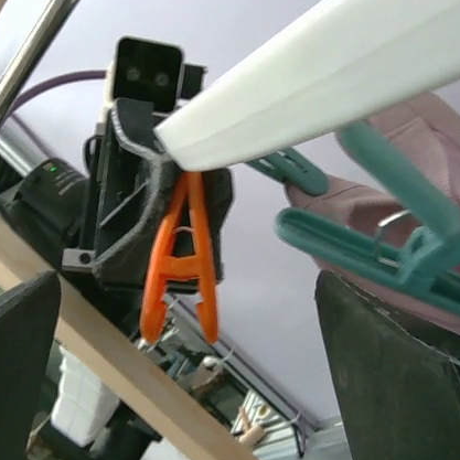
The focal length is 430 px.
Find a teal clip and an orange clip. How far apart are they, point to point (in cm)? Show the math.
Teal clip: pixel (284, 166), depth ≈ 15.5 cm
Orange clip: pixel (167, 268), depth ≈ 14.3 cm
Gap in the image plane ≈ 5.4 cm
Depth gap = 15.5 − 14.3 = 1.2 cm
Straight-line distance = √(gap in the image plane² + depth gap²) = √(5.4² + 1.2²) = 5.5 cm
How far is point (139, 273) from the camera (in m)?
0.194
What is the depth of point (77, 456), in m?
0.478
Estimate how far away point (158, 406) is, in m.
0.217
